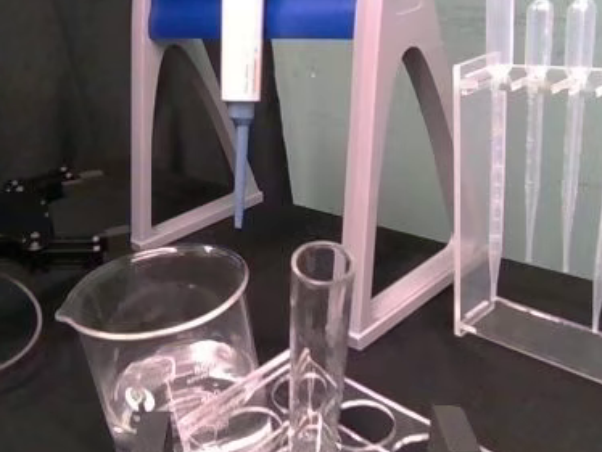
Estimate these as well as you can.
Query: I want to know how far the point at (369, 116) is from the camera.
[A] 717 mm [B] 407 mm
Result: [B]
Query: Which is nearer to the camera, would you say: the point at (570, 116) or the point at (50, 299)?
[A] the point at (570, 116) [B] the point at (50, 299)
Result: [A]
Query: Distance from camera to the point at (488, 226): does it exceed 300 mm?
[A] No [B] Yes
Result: [B]
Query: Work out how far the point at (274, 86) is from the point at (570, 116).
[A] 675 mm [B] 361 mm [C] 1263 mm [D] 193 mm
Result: [A]
